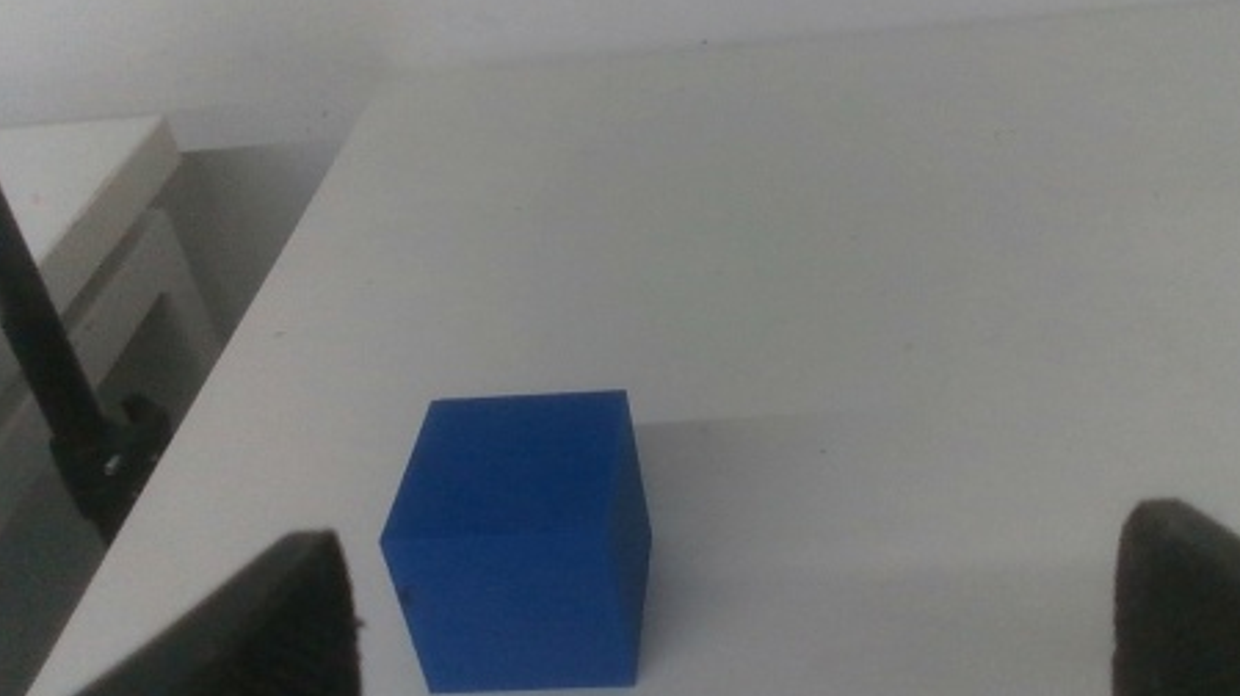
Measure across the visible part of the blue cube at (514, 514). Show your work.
Real span ≈ 6.5 cm
Edges: (510, 395), (522, 687)
Apparent span = √((522 − 510)² + (687 − 395)²) = 292 px
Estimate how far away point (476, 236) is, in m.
0.47
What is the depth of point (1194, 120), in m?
0.49
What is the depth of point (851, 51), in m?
0.58
